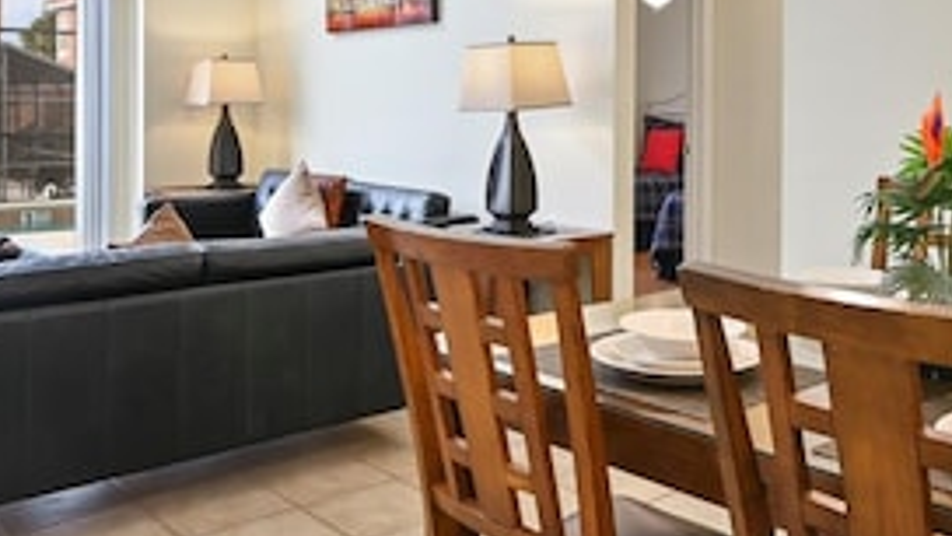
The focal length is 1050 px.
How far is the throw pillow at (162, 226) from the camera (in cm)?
385.8
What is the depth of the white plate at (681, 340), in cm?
178.5
